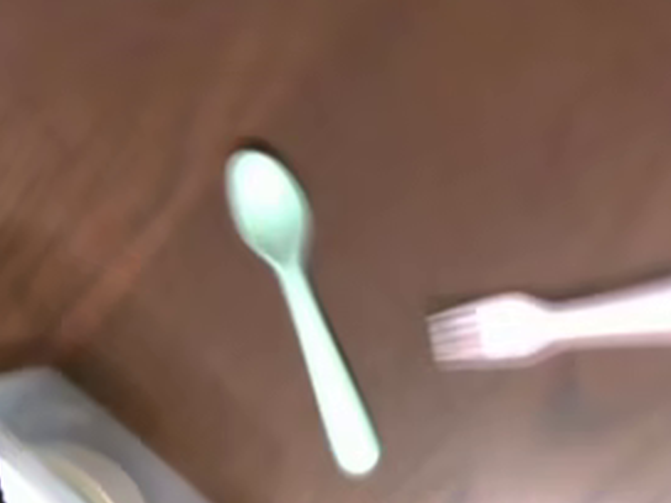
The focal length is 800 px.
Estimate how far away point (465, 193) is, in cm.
37.1
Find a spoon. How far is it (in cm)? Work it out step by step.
Position in the image: (270, 210)
Edges: (245, 151), (377, 462)
Apparent size = sqrt((377 - 245)**2 + (462 - 151)**2) = 338 px
Actual size ~ 16.1 cm
Depth = focal length * actual size / apparent size = 800 * 16.1 / 338 = 38.1 cm
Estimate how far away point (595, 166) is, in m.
0.361
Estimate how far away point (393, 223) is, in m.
0.378
